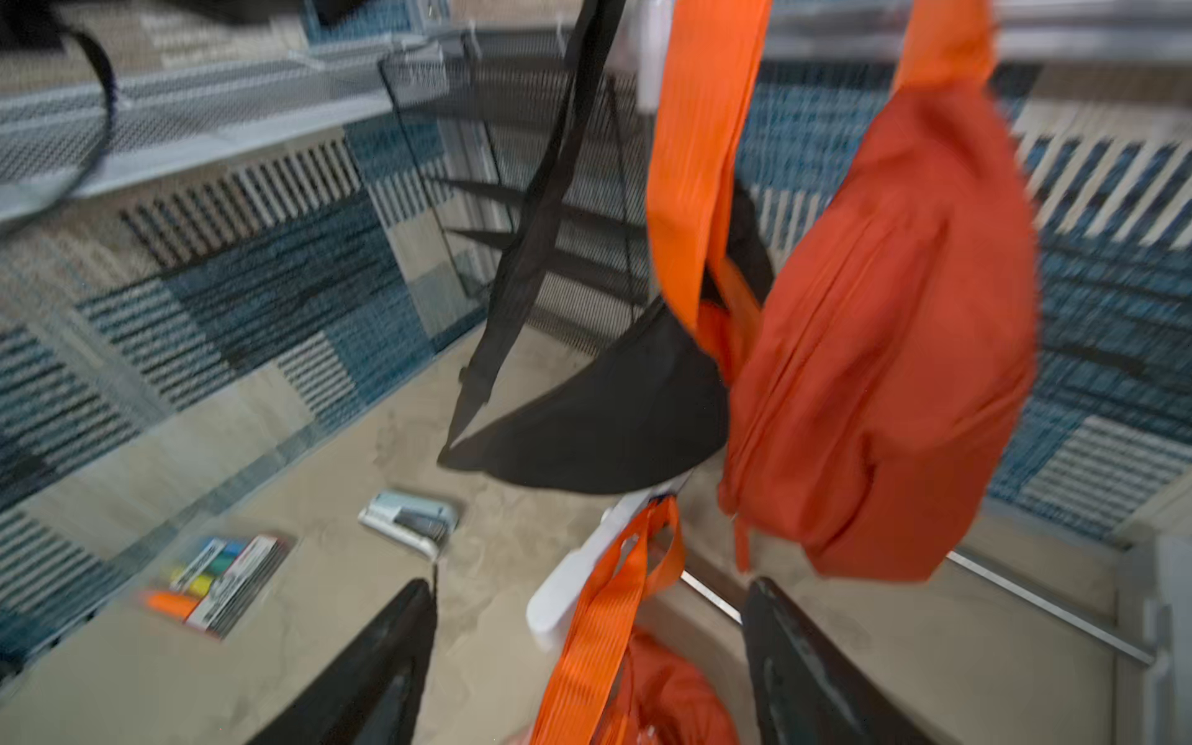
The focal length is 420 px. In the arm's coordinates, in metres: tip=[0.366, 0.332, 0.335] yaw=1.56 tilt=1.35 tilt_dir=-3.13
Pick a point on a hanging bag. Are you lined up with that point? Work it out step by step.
Hanging bag: pixel (891, 361)
Going straight down, the gripper lands: below the image
Error right in the image ≈ 0.120 m
Error up in the image ≈ 0.093 m
Image right, in the arm's axes = (cos(yaw), sin(yaw)) = (cos(1.56), sin(1.56)) = (0.011, 1.000)
Image up, in the arm's axes = (-sin(yaw), cos(yaw)) = (-1.000, 0.011)
Move = error right · image right + error up · image up = 0.120 · (0.011, 1.000) + 0.093 · (-1.000, 0.011) = (-0.092, 0.121) m
Target = tip + move = (0.366, 0.332) + (-0.092, 0.121) = (0.274, 0.453) m
Length of the move = √((-0.092)² + 0.121²) = 0.152 m
Lined up (within 0.02 m)? 0.152 ≥ 0.02, so no
